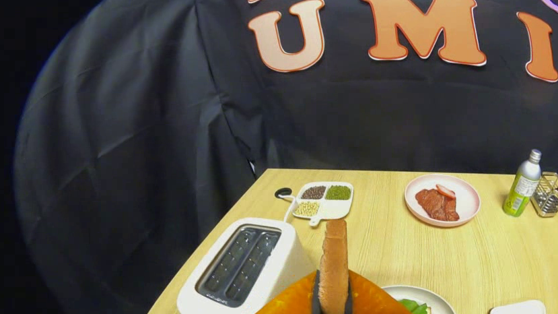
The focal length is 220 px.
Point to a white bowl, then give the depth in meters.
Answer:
[435, 302], 0.196 meters

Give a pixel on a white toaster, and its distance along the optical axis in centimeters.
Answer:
(246, 271), 23.9 centimeters

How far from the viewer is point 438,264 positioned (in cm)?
28.0

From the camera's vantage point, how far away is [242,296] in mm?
197

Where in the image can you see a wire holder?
(548, 195)

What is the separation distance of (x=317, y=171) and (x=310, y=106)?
10.98 inches

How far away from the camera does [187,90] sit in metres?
0.85

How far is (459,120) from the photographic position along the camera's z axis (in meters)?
0.50

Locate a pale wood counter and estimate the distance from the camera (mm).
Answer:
(502, 254), 216 mm

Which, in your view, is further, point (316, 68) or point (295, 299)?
point (316, 68)

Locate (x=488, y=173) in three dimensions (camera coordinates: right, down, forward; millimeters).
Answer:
(698, 39, 497)

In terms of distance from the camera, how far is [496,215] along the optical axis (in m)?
0.31

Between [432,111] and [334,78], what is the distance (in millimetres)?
343

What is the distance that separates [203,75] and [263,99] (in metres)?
0.31

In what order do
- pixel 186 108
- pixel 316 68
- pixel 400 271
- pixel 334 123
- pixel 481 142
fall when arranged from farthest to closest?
pixel 186 108 > pixel 334 123 > pixel 316 68 > pixel 481 142 > pixel 400 271

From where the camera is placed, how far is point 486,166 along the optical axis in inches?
19.46

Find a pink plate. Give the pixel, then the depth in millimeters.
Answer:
[464,197], 400 millimeters

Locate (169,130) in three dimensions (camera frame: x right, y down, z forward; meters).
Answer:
(-0.466, -0.137, 0.840)

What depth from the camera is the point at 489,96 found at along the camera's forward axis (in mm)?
404

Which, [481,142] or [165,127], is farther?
[165,127]

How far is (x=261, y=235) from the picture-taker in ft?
0.98

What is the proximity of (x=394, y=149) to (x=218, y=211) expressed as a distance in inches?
32.57

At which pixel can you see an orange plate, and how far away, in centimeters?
(293,308), 8.2 centimeters
